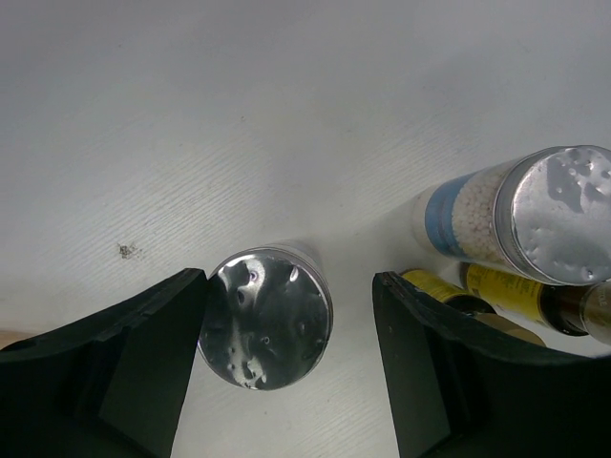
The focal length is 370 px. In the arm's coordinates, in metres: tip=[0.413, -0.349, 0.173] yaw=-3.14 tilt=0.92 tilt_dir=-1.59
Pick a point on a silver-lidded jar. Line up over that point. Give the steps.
Silver-lidded jar: pixel (268, 317)
Spot straight below the gripper: (287, 277)
Error right in the picture: about -0.008 m
Error up in the picture: about -0.014 m
Picture right, in the arm's axes = (cos(yaw), sin(yaw)) = (cos(-3.14), sin(-3.14)) = (-1.000, -0.002)
Picture up, in the arm's axes = (-sin(yaw), cos(yaw)) = (0.002, -1.000)
Move = error right * picture right + error up * picture up = -0.008 * (-1.000, -0.002) + (-0.014) * (0.002, -1.000) = (0.008, 0.014) m
Target = tip + move = (0.413, -0.349) + (0.008, 0.014) = (0.421, -0.335) m
Distance to move = sqrt(0.008^2 + 0.014^2) = 0.016 m
Lined up to begin with (within 0.02 m)? 0.016 < 0.02, so yes
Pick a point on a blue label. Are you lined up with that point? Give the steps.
Blue label: pixel (437, 215)
Spot straight below the gripper: (287, 277)
Error right in the picture: about 0.089 m
Error up in the picture: about 0.033 m
Picture right, in the arm's axes = (cos(yaw), sin(yaw)) = (cos(-3.14), sin(-3.14)) = (-1.000, -0.002)
Picture up, in the arm's axes = (-sin(yaw), cos(yaw)) = (0.002, -1.000)
Move = error right * picture right + error up * picture up = 0.089 * (-1.000, -0.002) + 0.033 * (0.002, -1.000) = (-0.089, -0.033) m
Target = tip + move = (0.413, -0.349) + (-0.089, -0.033) = (0.324, -0.382) m
Distance to move = sqrt((-0.089)^2 + (-0.033)^2) = 0.095 m
Lined up (within 0.02 m)? 0.095 >= 0.02, so no
